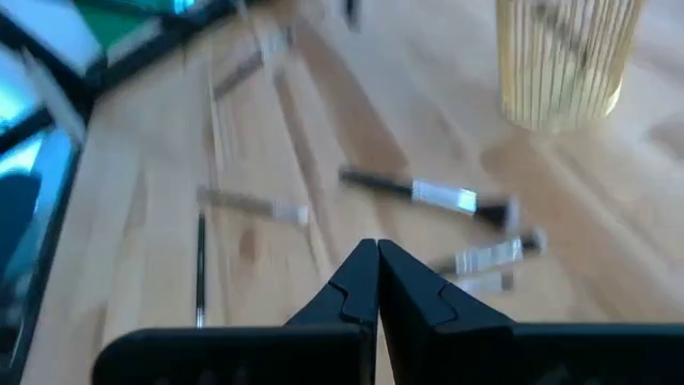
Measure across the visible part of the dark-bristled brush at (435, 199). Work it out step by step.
Physical size ≈ 13.8 cm
Edge pixels: (341, 180), (518, 217)
Apparent size = √((518 - 341)² + (217 - 180)²) = 181 px
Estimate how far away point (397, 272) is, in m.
0.081
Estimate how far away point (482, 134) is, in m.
0.265
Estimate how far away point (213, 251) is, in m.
0.308
